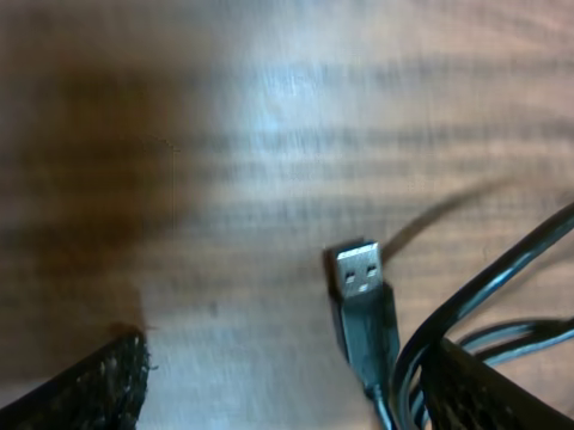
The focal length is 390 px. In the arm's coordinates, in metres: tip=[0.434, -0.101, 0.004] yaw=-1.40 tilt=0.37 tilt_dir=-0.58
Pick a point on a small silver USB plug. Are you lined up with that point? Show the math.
Small silver USB plug: at (359, 269)
Going straight down, the gripper lands at: (272, 327)
Error right in the picture ≈ 0.024 m
Error up in the picture ≈ 0.016 m
Picture right, in the arm's axes = (cos(yaw), sin(yaw)) = (cos(-1.40), sin(-1.40)) = (0.170, -0.985)
Picture up, in the arm's axes = (-sin(yaw), cos(yaw)) = (0.985, 0.170)
Move = error right × picture right + error up × picture up = 0.024 × (0.170, -0.985) + 0.016 × (0.985, 0.170) = (0.020, -0.021) m
New position = tip + move = (0.434, -0.101) + (0.020, -0.021) = (0.454, -0.122) m
Distance to move = √(0.020² + (-0.021)²) = 0.029 m
Lined up (within 0.02 m)? 0.029 ≥ 0.02, so no
